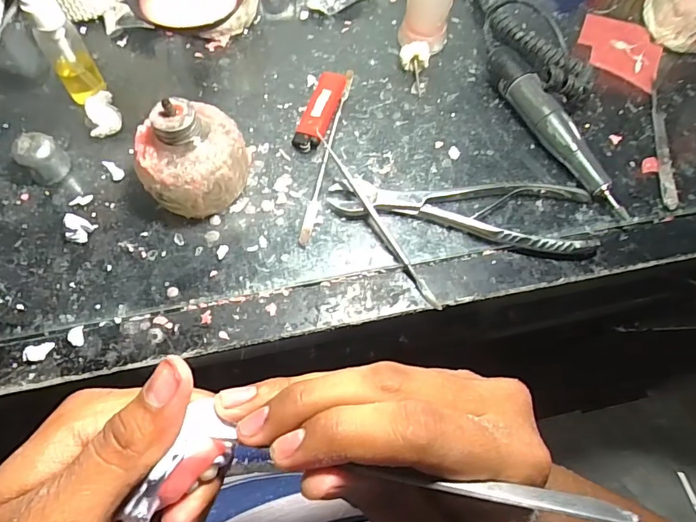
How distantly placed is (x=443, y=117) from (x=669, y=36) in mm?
235

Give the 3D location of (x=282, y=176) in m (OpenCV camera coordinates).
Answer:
(-0.051, -0.066, 0.360)

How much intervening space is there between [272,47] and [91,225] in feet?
0.731

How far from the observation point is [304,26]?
0.433m

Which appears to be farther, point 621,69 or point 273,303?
point 621,69

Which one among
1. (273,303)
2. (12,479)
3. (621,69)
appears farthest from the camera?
(621,69)

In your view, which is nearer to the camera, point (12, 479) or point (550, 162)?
point (12, 479)

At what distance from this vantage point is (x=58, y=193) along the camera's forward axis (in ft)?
1.127

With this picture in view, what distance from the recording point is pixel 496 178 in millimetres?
367

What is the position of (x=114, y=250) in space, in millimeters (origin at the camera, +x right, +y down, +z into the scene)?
(-167, -7, 327)

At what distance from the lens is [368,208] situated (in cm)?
33.9

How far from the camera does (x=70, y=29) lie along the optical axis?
0.334m

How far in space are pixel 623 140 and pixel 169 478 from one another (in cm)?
41.0

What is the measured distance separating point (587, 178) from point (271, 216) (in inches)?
9.52

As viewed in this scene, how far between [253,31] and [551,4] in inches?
11.63

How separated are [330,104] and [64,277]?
0.783 feet

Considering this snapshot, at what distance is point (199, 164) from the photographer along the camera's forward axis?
30.5 centimetres

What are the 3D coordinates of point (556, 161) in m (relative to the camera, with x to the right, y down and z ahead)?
(0.168, -0.081, 0.377)

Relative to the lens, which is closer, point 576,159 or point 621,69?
point 576,159

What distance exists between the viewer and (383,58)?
418 millimetres

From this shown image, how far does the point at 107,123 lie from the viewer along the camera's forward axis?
35.9cm

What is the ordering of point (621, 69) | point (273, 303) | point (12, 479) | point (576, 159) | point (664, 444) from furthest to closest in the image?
1. point (664, 444)
2. point (621, 69)
3. point (576, 159)
4. point (273, 303)
5. point (12, 479)

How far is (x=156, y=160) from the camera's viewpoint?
0.993 ft
